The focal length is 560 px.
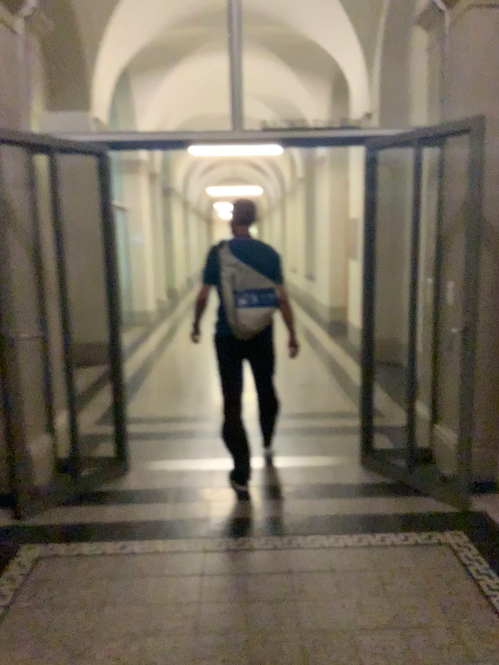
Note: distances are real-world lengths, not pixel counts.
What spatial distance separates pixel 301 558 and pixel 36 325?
2.11 meters

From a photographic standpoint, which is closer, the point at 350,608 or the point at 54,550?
the point at 350,608

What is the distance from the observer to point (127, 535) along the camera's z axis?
295cm

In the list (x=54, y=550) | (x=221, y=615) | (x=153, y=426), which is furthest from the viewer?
(x=153, y=426)

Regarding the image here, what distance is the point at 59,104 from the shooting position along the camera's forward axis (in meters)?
4.07

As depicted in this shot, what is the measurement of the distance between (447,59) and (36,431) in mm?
3457

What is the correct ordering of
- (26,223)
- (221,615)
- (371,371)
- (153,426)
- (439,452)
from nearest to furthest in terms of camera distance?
(221,615) < (26,223) < (439,452) < (371,371) < (153,426)

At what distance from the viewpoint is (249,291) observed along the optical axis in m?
3.44

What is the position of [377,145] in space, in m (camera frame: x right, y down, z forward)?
(0.79, -1.10, 3.46)

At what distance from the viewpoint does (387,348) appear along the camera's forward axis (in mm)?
3748

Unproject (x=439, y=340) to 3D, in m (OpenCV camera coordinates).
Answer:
(1.22, 0.10, 3.62)

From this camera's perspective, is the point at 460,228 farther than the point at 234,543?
Yes

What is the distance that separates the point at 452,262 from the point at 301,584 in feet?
6.79

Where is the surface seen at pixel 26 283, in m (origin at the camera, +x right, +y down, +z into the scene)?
(-1.25, -0.24, 3.18)

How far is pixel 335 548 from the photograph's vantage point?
278 cm

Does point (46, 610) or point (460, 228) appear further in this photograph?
point (460, 228)

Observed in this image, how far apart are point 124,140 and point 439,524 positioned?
2.94 metres

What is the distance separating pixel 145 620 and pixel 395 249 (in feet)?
8.52

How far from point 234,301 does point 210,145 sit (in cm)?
103

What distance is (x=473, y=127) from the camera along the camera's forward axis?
10.3ft

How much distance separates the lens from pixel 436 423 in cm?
359

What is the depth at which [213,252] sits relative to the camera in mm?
3545

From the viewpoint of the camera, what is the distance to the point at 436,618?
2.27m
